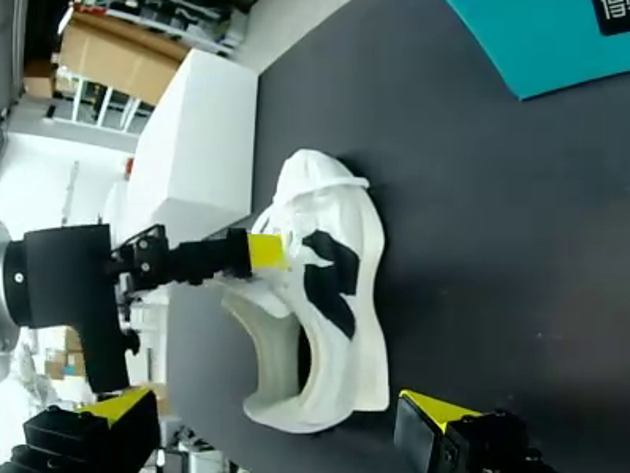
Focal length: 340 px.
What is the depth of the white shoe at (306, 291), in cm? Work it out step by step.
Real span ≈ 13.3 cm
Edge pixels: (225, 294), (372, 289)
Span in pixels = √((372 - 225)² + (294 - 289)²) = 147 px
Depth = focal length × real span / span in pixels = 340 × 13.3 / 147 = 30.8 cm
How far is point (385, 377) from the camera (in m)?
0.28
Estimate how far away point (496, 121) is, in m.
0.21
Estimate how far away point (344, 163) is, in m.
0.36
